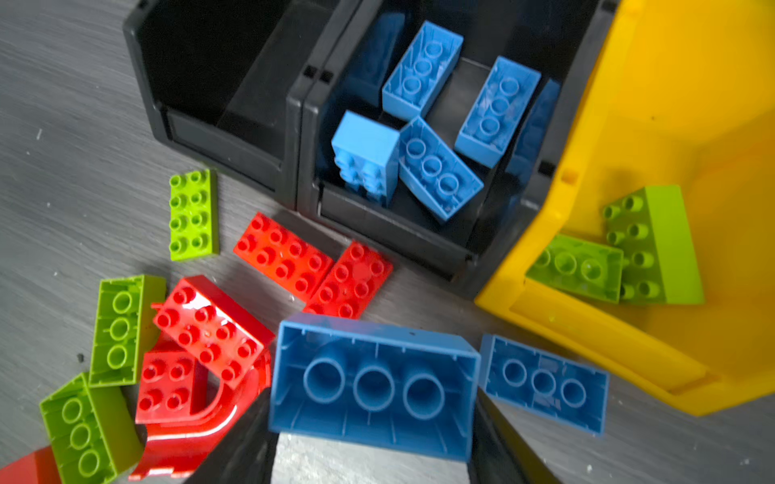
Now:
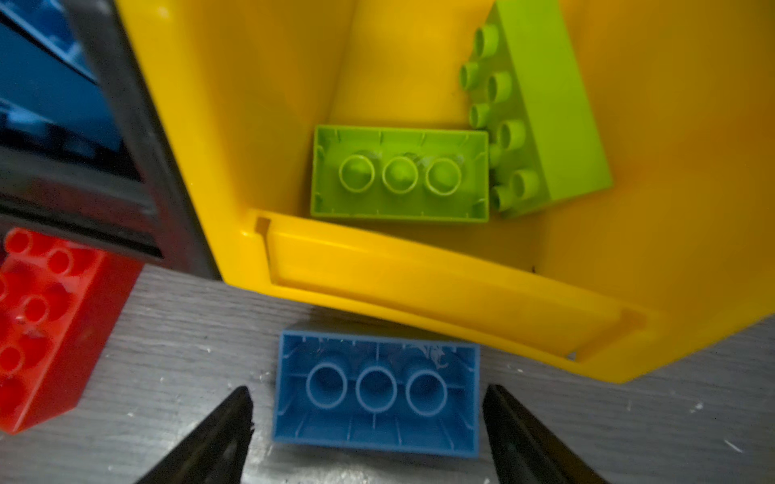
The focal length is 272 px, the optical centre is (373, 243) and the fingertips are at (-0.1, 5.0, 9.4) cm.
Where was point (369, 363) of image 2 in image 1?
[540, 367]
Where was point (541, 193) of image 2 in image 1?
[660, 297]
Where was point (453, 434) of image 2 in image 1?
[586, 422]
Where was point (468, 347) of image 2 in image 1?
[602, 373]
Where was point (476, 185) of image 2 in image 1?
[609, 279]
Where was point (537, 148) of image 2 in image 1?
[661, 272]
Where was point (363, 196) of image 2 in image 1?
[543, 269]
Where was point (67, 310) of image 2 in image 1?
[370, 293]
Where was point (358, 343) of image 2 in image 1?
[537, 353]
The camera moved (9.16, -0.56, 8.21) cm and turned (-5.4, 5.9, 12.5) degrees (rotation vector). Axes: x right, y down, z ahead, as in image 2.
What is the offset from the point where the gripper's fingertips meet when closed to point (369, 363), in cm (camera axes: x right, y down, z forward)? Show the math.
Same point in image 1: (540, 367)
Lens distortion: small
Without the rotation = (540, 367) rotated by (5.4, -5.9, -12.5) degrees = (517, 299)
Parallax in x = 517 - 369 = 148 px
Pixels from centre = 517 - 373 = 144 px
Depth = (focal length × move right - pixels from centre × move ahead) / parallax = (272 × 9.16 - 144 × 8.21) / 148 = (2491.52 - 1182.24) / 148 = 1309.28 / 148 = 8.8 cm
Right of the camera ≈ -0.1 cm
Down from the camera ≈ 3.7 cm
From the fingertips = (right, down, depth) - fingertips = (-0.1, 3.7, 8.8) - (-0.1, 5.0, 9.4) = (0.0, -1.3, -0.6) cm
Between the fingers? maybe
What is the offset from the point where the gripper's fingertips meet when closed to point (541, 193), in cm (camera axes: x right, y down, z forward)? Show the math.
Same point in image 1: (660, 297)
Lens distortion: small
Without the rotation = (660, 297) rotated by (5.4, -5.9, -12.5) degrees = (607, 213)
Parallax in x = 607 - 541 = 66 px
Pixels from centre = 607 - 373 = 234 px
Depth = (focal length × move right - pixels from centre × move ahead) / parallax = (272 × 9.16 - 234 × 8.21) / 66 = (2491.52 - 1921.14) / 66 = 570.38 / 66 = 8.6 cm
Right of the camera = (x - centre x) × depth / focal length = (541 - 373) × 8.6 / 272 = 5.3 cm
Down from the camera = (y - centre y) × depth / focal length = (193 - 243) × 8.6 / 272 = -1.6 cm
From the fingertips = (right, down, depth) - fingertips = (5.3, -1.6, 8.6) - (-0.1, 5.0, 9.4) = (5.4, -6.6, -0.8) cm
Between the fingers? no
